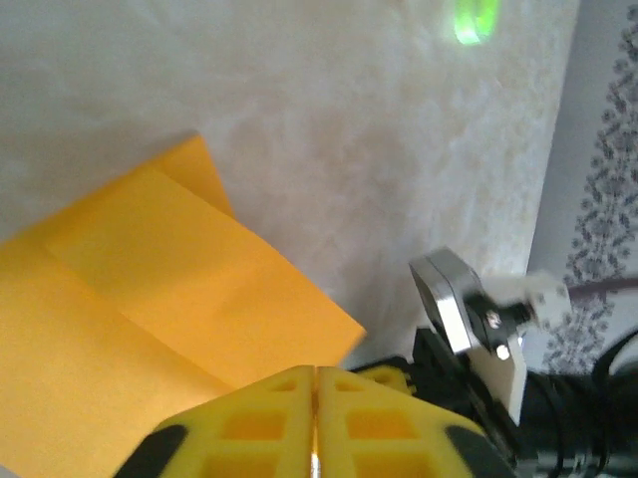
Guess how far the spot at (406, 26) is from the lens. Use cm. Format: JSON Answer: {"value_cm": 20.3}
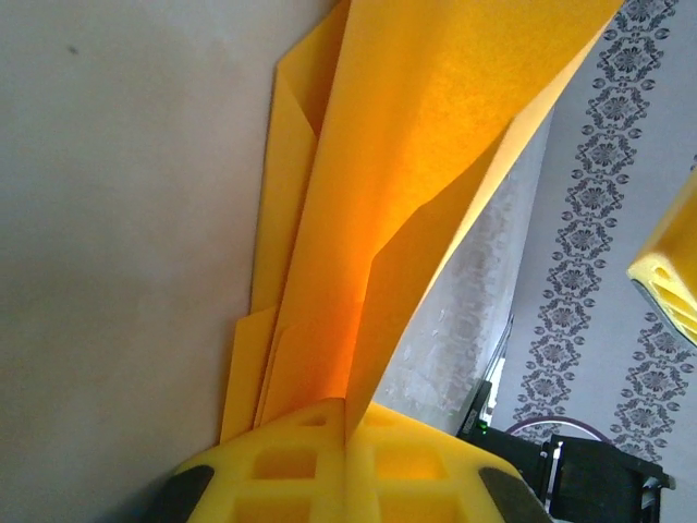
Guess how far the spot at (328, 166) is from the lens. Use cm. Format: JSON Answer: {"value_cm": 7.3}
